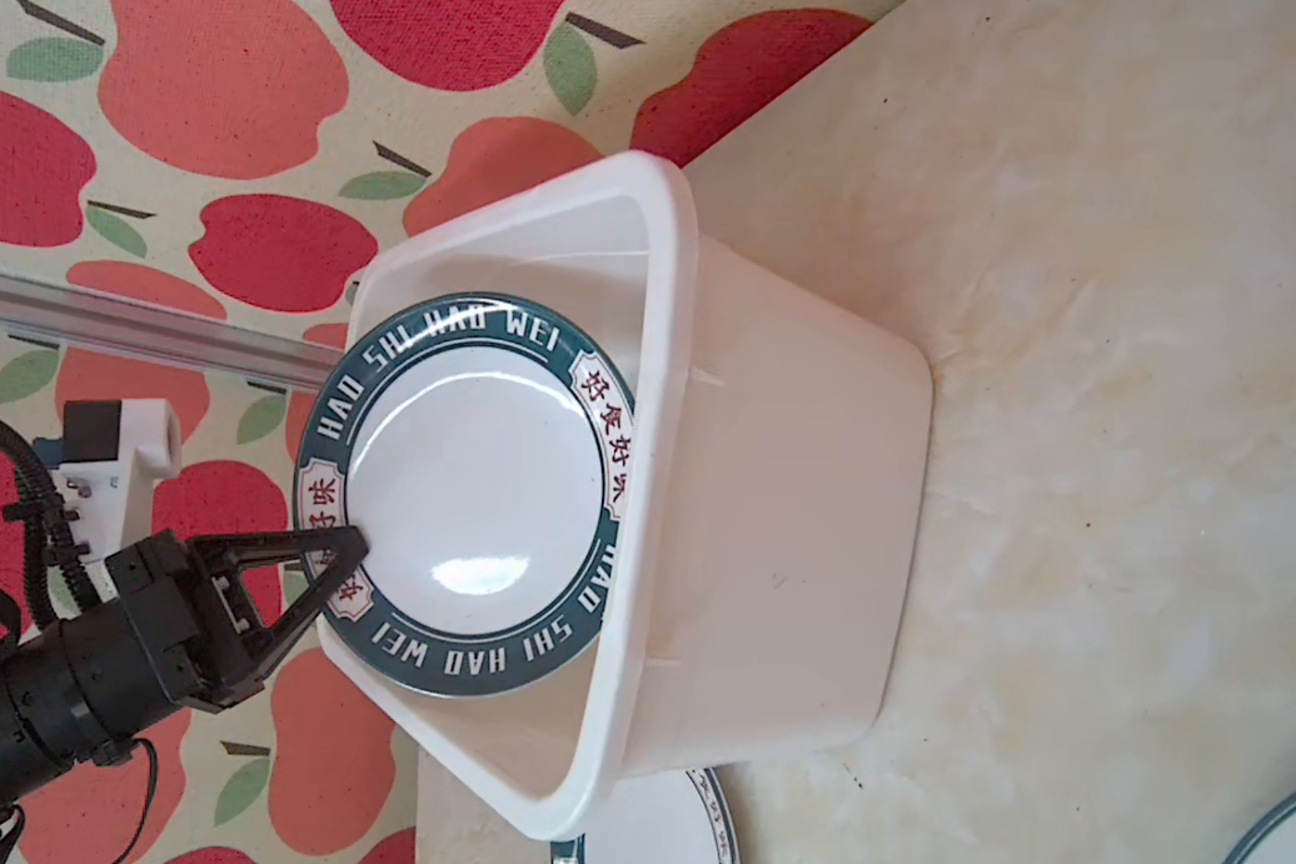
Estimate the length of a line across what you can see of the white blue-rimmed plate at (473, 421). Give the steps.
Real span ≈ 17.9 cm
Edges: (425, 692), (491, 294)
Span in the image = √((491 - 425)² + (692 - 294)²) = 403 px
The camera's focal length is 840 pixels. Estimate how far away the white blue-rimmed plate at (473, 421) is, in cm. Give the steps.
Depth = focal length · real span / span in the image = 840 · 17.9 / 403 = 37.3 cm
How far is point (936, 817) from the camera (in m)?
0.361
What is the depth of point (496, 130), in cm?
54.2
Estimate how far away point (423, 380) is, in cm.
41.1
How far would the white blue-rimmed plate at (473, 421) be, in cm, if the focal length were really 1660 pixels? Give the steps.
Depth = focal length · real span / span in the image = 1660 · 17.9 / 403 = 73.7 cm
